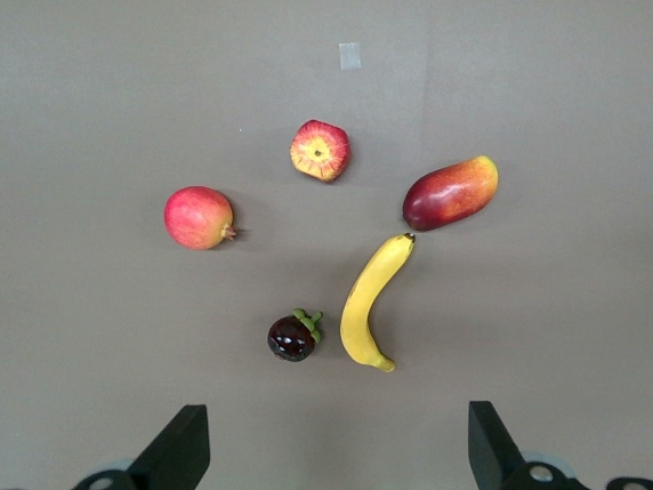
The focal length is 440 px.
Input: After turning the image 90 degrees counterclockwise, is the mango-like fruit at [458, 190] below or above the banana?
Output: above
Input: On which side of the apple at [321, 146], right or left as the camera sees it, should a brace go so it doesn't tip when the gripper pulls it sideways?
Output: right
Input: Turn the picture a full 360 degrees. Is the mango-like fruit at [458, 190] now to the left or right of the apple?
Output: right
